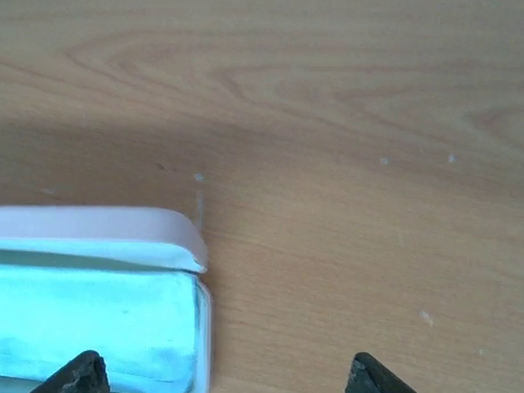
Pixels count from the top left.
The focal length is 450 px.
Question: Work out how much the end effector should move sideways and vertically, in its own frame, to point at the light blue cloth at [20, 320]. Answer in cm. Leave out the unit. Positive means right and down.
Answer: [-11.3, 9.1]

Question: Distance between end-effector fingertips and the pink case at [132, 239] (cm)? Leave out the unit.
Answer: 8.5

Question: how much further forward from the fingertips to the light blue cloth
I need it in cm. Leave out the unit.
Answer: 11.9

